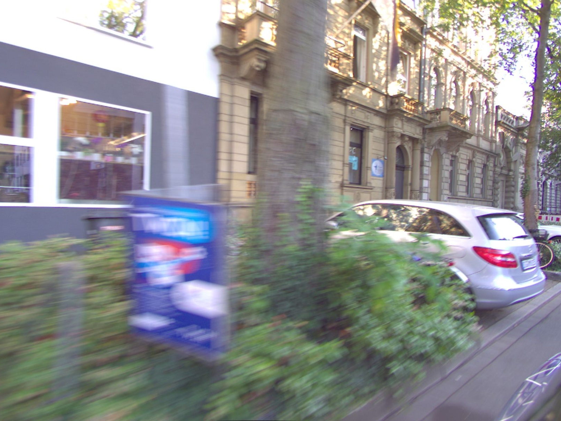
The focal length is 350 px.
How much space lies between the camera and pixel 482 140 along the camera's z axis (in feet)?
72.4

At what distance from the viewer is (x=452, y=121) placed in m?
16.6

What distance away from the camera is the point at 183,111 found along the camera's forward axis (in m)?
2.08

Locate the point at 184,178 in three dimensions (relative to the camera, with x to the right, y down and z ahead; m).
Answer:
(-0.59, -0.19, 2.09)

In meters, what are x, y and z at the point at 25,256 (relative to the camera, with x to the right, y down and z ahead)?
(-2.31, 0.40, 3.00)

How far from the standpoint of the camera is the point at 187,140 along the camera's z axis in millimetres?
2076

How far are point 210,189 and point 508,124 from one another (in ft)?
92.2

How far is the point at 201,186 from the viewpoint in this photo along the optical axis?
2.27 m

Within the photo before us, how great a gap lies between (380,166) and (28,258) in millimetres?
13629

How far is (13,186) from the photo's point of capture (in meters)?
6.22

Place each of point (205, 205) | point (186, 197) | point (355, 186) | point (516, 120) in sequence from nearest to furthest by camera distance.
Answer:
1. point (205, 205)
2. point (186, 197)
3. point (355, 186)
4. point (516, 120)

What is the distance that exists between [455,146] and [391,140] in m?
5.40

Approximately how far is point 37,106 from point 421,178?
15.5 metres

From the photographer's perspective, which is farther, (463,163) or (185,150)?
(463,163)

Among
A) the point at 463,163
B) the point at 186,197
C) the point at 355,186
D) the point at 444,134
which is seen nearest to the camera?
the point at 186,197

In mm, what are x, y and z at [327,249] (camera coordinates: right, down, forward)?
(840, 678, 6423)

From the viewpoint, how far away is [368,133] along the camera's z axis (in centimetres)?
1414

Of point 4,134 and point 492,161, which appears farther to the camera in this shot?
point 492,161

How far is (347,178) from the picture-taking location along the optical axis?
13130 mm

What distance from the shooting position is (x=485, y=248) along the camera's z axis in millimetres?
4402

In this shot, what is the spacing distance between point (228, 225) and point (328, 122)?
1.20 meters

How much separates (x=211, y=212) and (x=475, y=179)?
23569 millimetres
